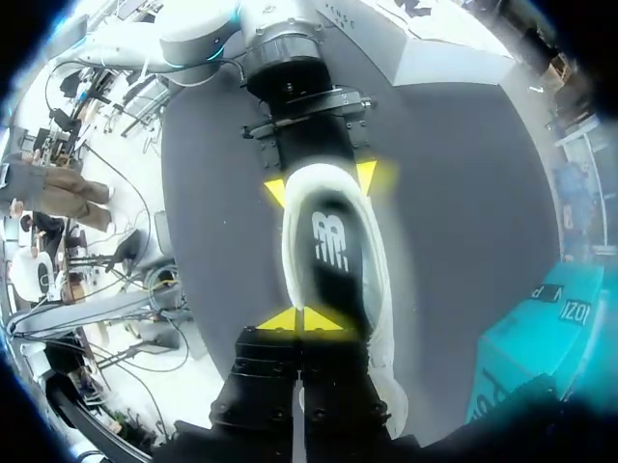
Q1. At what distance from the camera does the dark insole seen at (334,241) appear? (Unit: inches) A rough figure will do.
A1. Somewhere near 7 inches.

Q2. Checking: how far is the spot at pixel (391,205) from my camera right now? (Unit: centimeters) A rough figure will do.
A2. About 22 centimeters.

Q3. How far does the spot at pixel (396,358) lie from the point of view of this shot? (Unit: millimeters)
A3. Roughly 210 millimeters.

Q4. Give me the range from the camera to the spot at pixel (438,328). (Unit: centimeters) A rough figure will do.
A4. The camera is 20 centimeters from the spot at pixel (438,328).

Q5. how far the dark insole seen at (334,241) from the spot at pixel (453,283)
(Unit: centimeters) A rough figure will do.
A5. About 17 centimeters, straight-line.

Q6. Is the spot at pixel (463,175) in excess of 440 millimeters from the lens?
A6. No.

